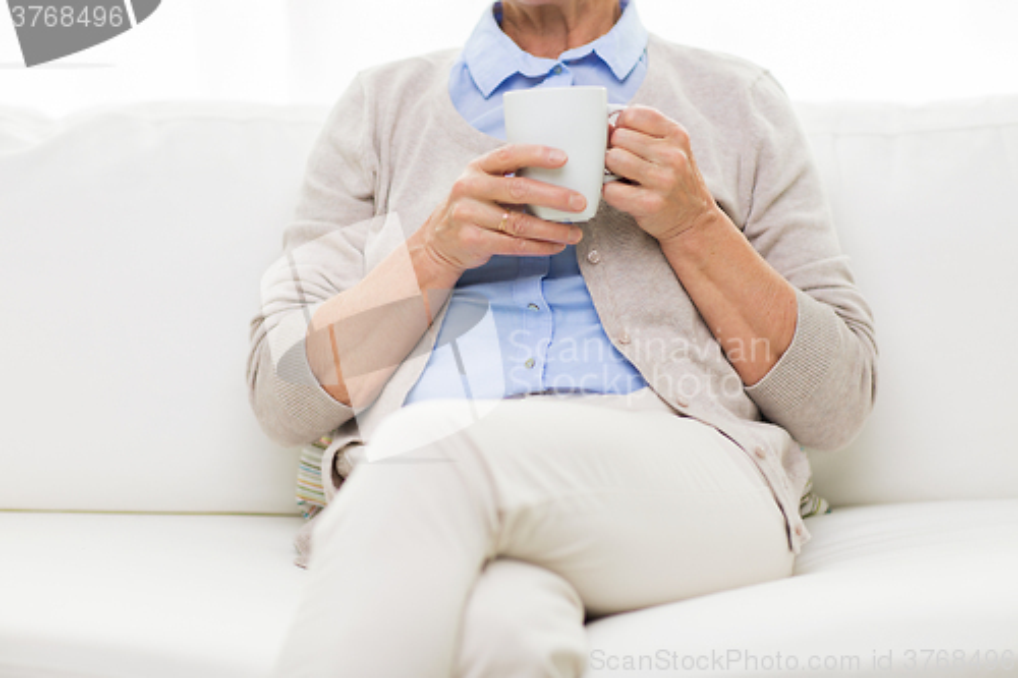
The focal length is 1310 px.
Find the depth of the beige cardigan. 113.8 centimetres
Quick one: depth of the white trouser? 86.6 centimetres
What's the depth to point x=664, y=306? 113.0 centimetres
